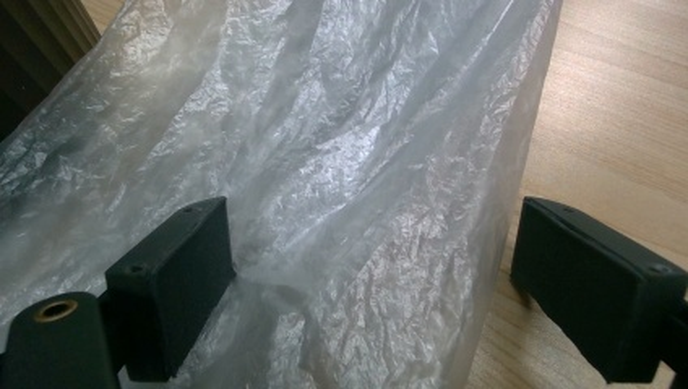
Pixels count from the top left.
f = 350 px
Q: How far is the spot at (257,20) from me, looking through this camera? Give it in centimetres.
A: 15.6cm
Q: Camera distance of the spot at (539,117)? Give it in centimetres.
A: 12.7cm
Q: For the spot at (593,354) and the spot at (427,177), which is farther from the camera?
A: the spot at (427,177)
